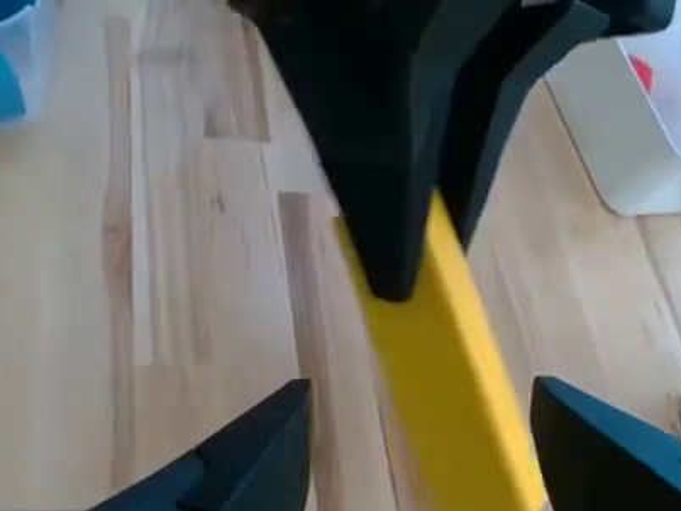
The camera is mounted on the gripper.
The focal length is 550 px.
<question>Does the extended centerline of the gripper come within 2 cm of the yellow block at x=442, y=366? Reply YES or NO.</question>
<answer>YES.</answer>
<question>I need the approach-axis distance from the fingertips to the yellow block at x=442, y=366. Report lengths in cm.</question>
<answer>2.9 cm.</answer>
